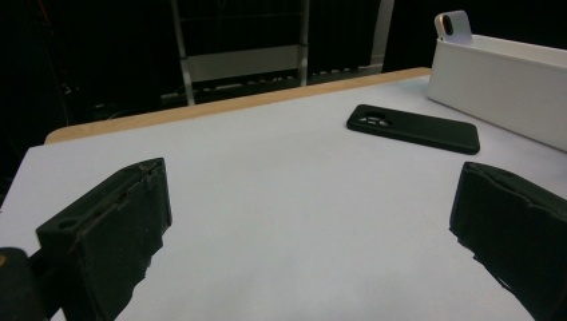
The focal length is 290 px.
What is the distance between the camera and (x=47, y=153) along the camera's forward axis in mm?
345

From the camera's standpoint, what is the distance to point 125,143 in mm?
365

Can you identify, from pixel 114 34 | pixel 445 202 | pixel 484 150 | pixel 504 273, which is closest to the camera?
pixel 504 273

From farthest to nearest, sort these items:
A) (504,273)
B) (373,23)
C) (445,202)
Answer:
(373,23), (445,202), (504,273)

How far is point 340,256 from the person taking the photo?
0.225 metres

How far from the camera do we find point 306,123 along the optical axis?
0.414m

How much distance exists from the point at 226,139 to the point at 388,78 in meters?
0.427

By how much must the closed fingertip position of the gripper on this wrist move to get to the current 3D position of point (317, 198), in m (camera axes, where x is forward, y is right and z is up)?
(0.168, 0.023, -0.029)

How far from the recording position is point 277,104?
1.552 feet

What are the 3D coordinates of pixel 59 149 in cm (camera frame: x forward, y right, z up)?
(35.3, -27.5, 1.5)

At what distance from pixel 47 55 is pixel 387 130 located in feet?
4.238

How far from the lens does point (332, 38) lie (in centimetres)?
242.2

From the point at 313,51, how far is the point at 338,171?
7.552ft

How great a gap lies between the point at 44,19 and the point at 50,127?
0.743 m

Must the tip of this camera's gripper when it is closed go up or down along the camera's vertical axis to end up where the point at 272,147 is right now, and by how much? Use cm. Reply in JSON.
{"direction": "up", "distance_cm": 2.4}

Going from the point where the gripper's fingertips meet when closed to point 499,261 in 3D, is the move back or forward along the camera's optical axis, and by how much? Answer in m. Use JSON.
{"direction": "back", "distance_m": 0.037}

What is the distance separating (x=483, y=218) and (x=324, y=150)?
275mm

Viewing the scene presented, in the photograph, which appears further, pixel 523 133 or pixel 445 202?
pixel 523 133

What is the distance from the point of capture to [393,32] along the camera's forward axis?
1.461 m

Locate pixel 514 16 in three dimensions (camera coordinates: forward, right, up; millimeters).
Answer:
(1010, 808, 507)

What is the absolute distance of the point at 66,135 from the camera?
423mm

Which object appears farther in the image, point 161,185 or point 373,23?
point 373,23

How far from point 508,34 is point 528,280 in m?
1.314

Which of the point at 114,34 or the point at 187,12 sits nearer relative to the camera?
the point at 114,34

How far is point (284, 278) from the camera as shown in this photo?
0.209m

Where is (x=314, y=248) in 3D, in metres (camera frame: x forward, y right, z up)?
(0.232, 0.025, -0.069)

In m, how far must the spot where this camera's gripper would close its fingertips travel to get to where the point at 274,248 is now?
0.134
